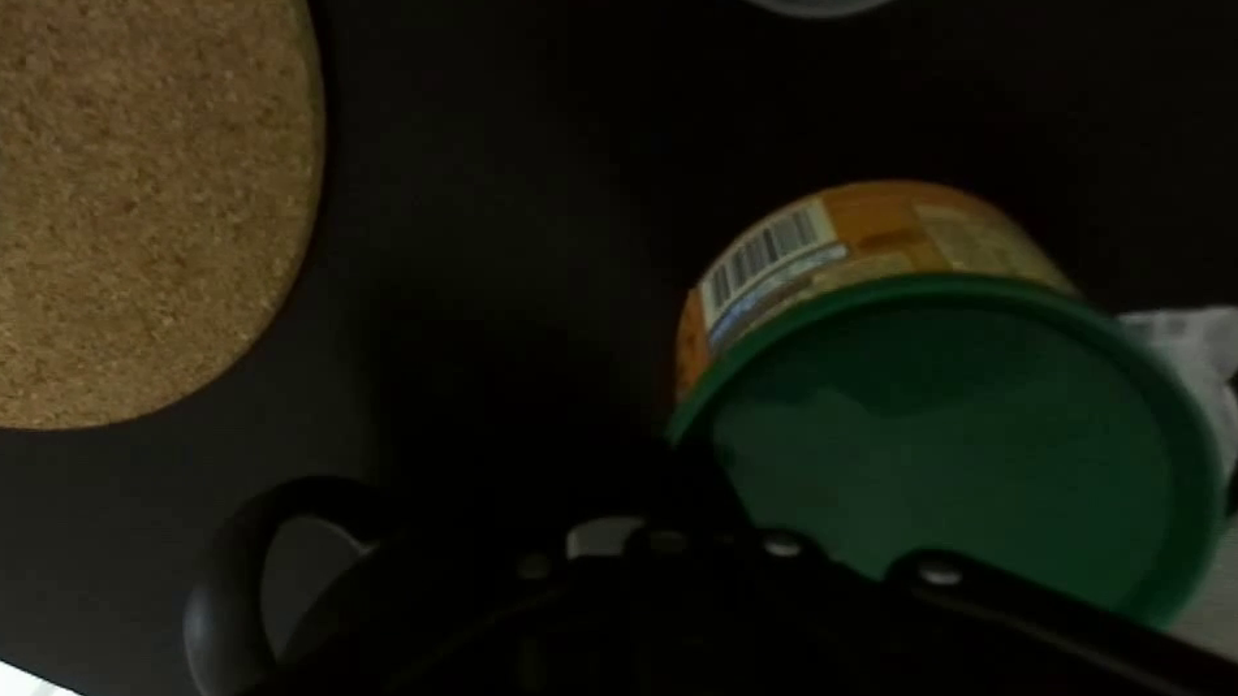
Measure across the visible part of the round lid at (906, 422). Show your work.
Real span ≈ 8.2 cm
Edges: (695, 388), (1218, 474)
Span in pixels = √((1218 - 695)² + (474 - 388)²) = 530 px
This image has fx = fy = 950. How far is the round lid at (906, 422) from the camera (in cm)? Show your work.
Distance from the camera = focal length · real span / span in pixels = 950 · 8.2 / 530 = 14.7 cm
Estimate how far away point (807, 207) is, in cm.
19.6
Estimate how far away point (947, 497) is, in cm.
16.9
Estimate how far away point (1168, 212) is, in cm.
20.0
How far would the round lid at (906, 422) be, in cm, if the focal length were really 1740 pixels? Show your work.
Distance from the camera = focal length · real span / span in pixels = 1740 · 8.2 / 530 = 26.9 cm
